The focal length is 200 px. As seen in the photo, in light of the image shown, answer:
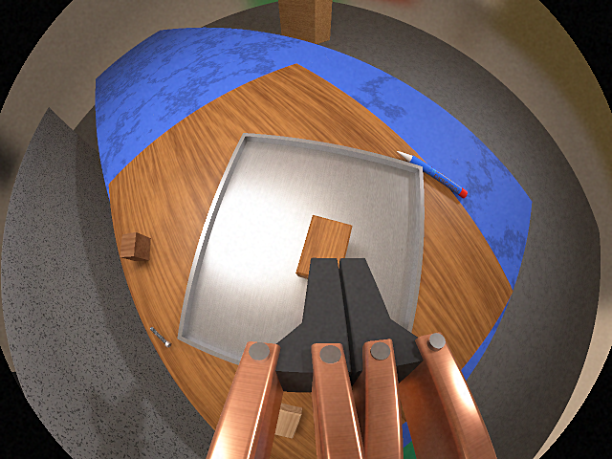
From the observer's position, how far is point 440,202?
0.676ft

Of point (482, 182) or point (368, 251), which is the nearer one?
point (368, 251)

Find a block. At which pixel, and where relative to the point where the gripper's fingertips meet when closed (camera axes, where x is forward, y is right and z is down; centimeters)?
(323, 243), offset (7.1, 0.1, -0.8)

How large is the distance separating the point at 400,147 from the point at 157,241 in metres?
0.323

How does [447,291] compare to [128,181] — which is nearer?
[447,291]

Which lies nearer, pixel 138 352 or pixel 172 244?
pixel 172 244

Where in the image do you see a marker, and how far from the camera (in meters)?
(436, 174), 0.206 meters

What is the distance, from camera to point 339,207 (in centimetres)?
20.2

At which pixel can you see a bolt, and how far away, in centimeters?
(161,338), 16.0 centimeters

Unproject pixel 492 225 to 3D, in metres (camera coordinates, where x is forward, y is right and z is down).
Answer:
(0.197, 0.257, -0.006)

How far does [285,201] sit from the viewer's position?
0.205 meters

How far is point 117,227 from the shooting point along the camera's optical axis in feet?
0.671

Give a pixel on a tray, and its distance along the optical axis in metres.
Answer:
[273, 230], 0.196 metres

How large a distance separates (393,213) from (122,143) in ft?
1.544

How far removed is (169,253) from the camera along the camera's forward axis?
19.3 centimetres

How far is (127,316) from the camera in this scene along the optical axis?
0.415m

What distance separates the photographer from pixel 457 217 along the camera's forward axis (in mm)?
200

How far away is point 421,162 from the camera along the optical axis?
8.23 inches

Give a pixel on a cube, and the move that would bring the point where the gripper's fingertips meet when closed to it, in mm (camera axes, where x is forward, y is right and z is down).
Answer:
(135, 247), offset (93, -200, 1)

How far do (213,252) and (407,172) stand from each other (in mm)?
233

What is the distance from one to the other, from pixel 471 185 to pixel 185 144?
1.335 ft

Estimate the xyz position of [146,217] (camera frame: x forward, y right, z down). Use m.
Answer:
(0.207, -0.206, -0.015)
